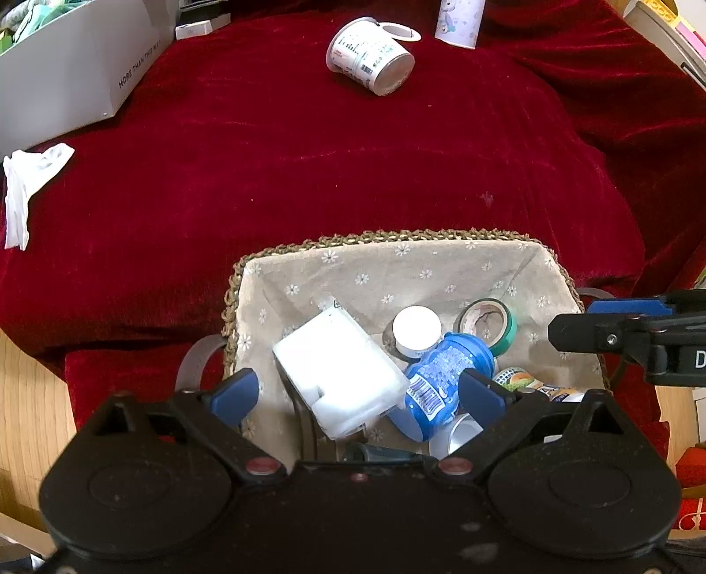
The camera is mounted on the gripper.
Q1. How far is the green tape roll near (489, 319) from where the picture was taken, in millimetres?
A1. 259 millimetres.

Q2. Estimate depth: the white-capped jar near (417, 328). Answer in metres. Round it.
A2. 0.25 metres.

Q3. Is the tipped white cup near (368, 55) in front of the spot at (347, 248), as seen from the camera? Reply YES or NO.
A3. NO.

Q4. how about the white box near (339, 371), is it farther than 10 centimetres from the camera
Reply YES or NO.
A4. YES.

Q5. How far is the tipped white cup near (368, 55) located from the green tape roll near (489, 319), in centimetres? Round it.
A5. 26 centimetres.

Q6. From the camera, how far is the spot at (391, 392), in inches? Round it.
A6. 7 inches.

